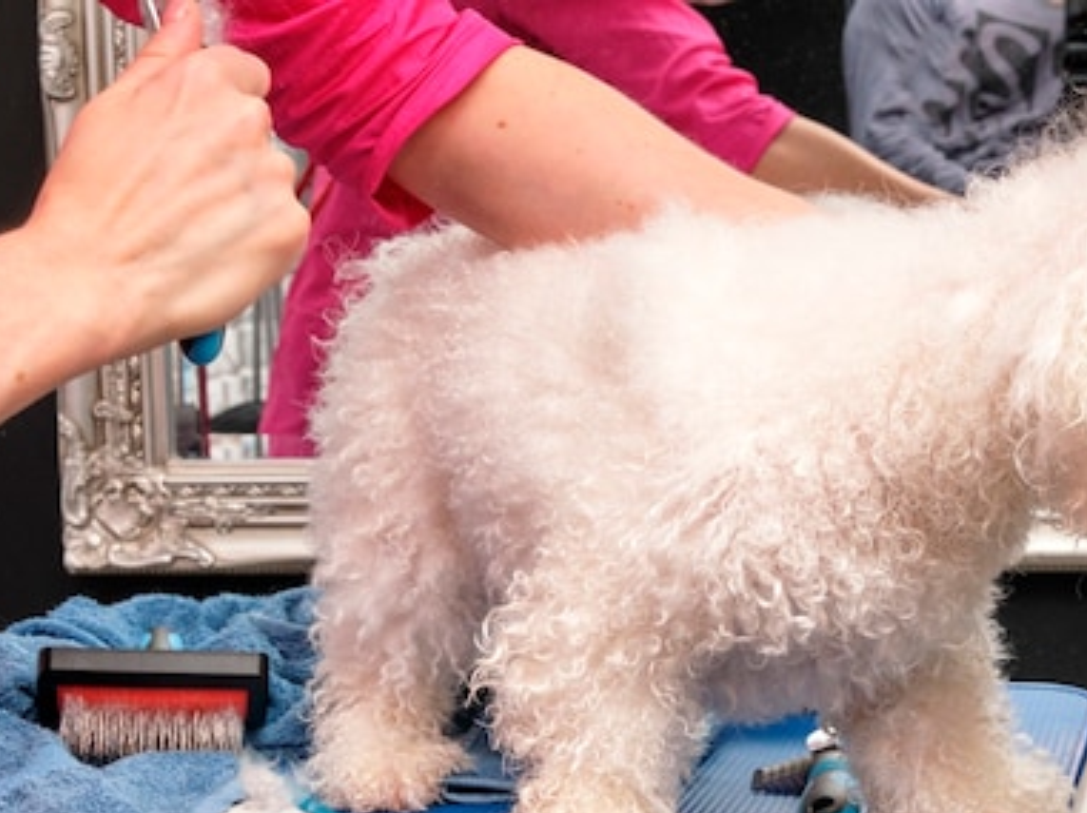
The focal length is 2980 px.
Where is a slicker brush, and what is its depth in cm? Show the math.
Position in the image: (149, 697)
Endpoints: (35, 700), (266, 694)
Size in pixels = sqrt((266 - 35)^2 + (700 - 694)^2) = 231 px
True size: about 10.5 cm
Depth = focal length * true size / size in pixels = 2980 * 10.5 / 231 = 135.5 cm
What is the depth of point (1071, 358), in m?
1.08
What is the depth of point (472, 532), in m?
1.27
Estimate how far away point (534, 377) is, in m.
1.21
